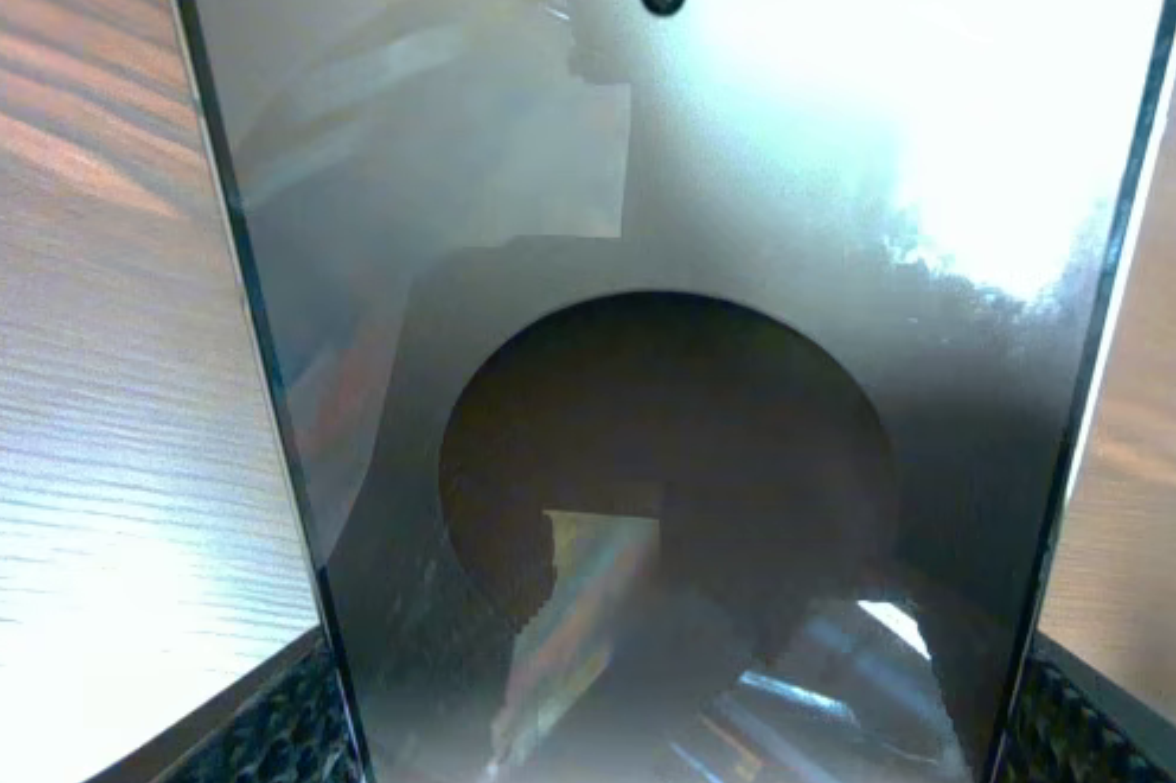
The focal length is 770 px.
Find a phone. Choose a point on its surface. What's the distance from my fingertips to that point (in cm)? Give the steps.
Where the fingertips would meet: pixel (688, 670), depth: about 9.5 cm
Phone: pixel (681, 226), depth: about 7.2 cm
Ahead = object depth - fingertip depth = 7.2 - 9.5 = -2.3 cm
Right of the fingertips: about 0.0 cm
Down from the fingertips: about -5.0 cm
Total distance = sqrt(ahead^2 + right^2 + down^2) = sqrt((-2.3)^2 + 0.0^2 + (-5.0)^2) = 5.5 cm
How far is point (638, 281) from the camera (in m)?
0.07
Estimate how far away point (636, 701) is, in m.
0.10
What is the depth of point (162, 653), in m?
0.23
